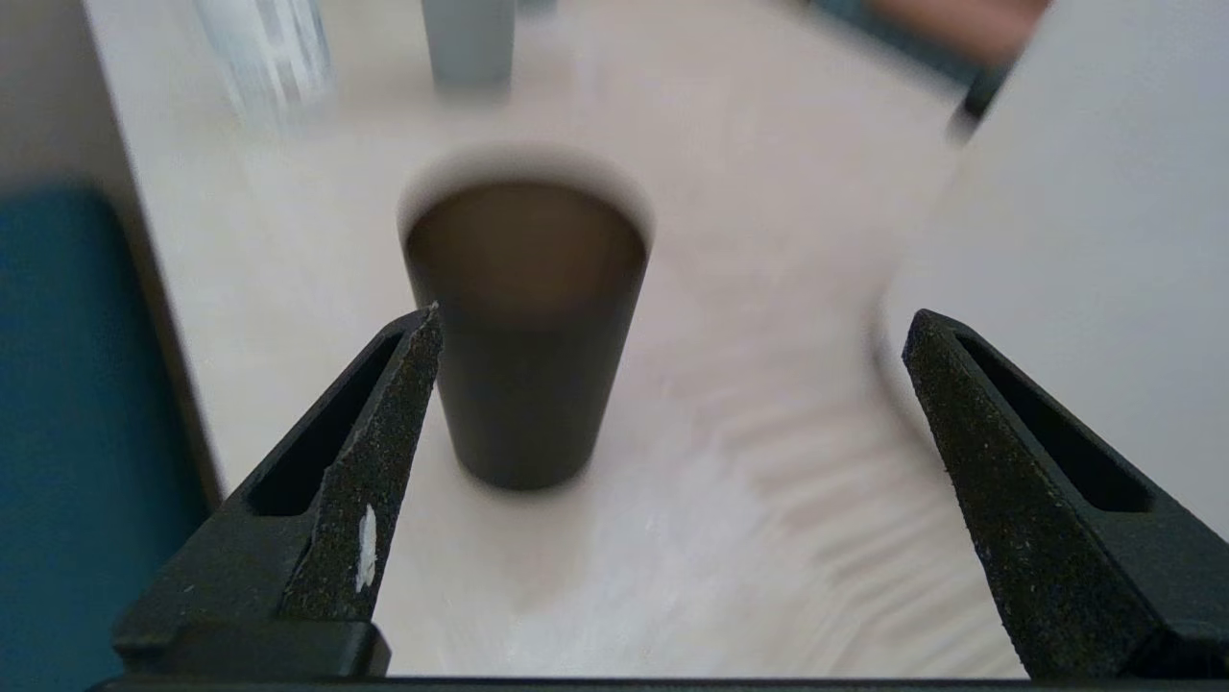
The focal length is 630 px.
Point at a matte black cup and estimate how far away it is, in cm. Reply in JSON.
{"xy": [526, 248], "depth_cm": 20.1}
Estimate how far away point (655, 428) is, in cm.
29.7
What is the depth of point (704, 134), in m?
0.49
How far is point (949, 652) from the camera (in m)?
0.24
